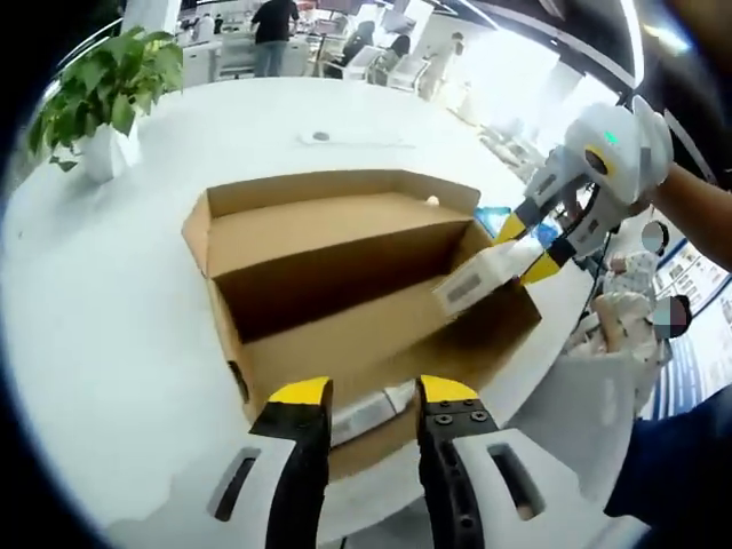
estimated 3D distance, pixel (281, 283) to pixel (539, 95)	5.121 metres
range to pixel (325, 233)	0.210 metres
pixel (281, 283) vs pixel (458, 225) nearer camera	pixel (281, 283)
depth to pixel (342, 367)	0.221 metres
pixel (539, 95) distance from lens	2.721 metres
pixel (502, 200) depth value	0.558 metres
